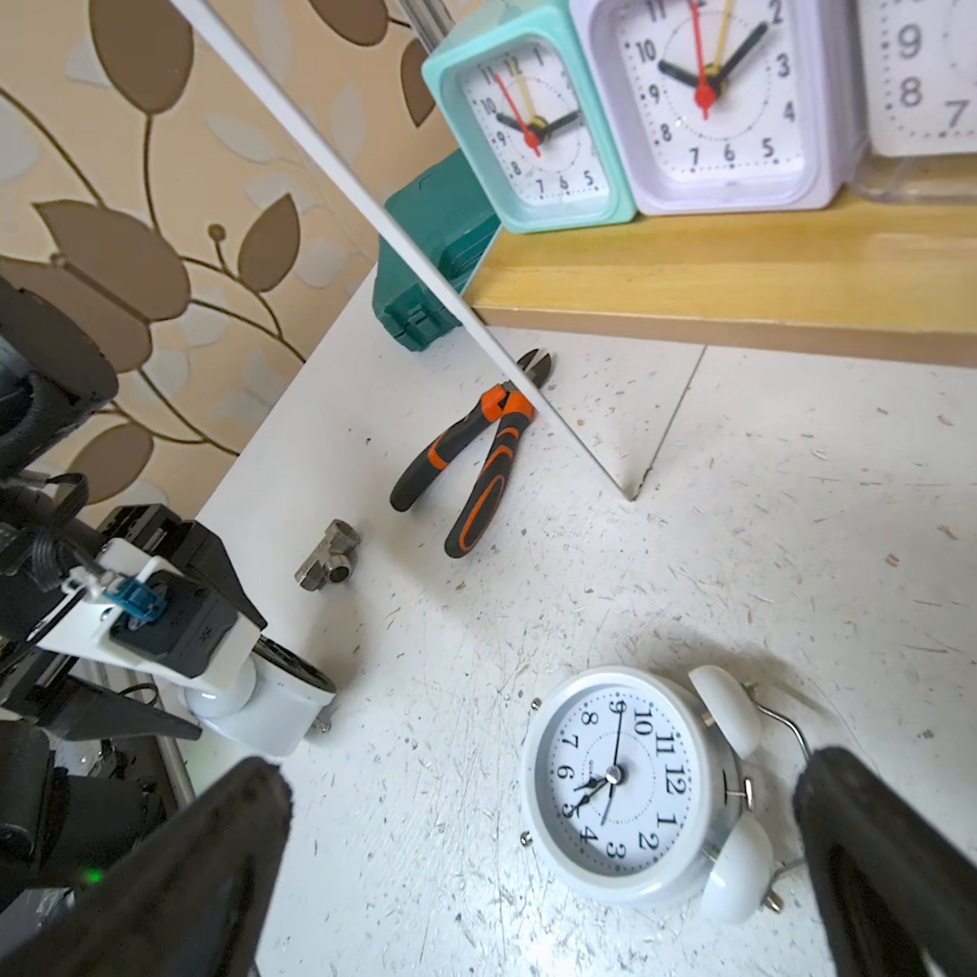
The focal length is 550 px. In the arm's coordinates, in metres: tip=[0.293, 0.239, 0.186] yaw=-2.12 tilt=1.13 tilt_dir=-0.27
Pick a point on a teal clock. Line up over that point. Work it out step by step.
Teal clock: pixel (506, 72)
Spot straight below the gripper: (733, 836)
Error right in the image ≈ 0.009 m (measured parallel to the ground, though from here the point appears left of the landing spot)
Error up in the image ≈ 0.170 m
Image right, in the arm's axes = (cos(yaw), sin(yaw)) = (cos(-2.12), sin(-2.12)) = (-0.522, -0.853)
Image up, in the arm's axes = (-sin(yaw), cos(yaw)) = (0.853, -0.522)
Move = error right × image right + error up × image up = 0.009 × (-0.522, -0.853) + 0.170 × (0.853, -0.522) = (0.140, -0.096) m
New position = tip + move = (0.293, 0.239) + (0.140, -0.096) = (0.433, 0.143) m
Length of the move = √(0.140² + (-0.096)²) = 0.170 m
Lined up already (within 0.02 m)? 0.170 ≥ 0.02, so no
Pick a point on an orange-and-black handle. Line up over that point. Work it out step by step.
Orange-and-black handle: pixel (516, 418)
Spot straight below the gripper: (733, 836)
Error right in the image ≈ -0.110 m
Error up in the image ≈ 0.240 m
Image right, in the arm's axes = (cos(yaw), sin(yaw)) = (cos(-2.12), sin(-2.12)) = (-0.522, -0.853)
Image up, in the arm's axes = (-sin(yaw), cos(yaw)) = (0.853, -0.522)
Move = error right × image right + error up × image up = -0.110 × (-0.522, -0.853) + 0.240 × (0.853, -0.522) = (0.262, -0.031) m
New position = tip + move = (0.293, 0.239) + (0.262, -0.031) = (0.555, 0.208) m
Length of the move = √(0.262² + (-0.031)²) = 0.264 m
Lined up already (within 0.02 m)? 0.264 ≥ 0.02, so no
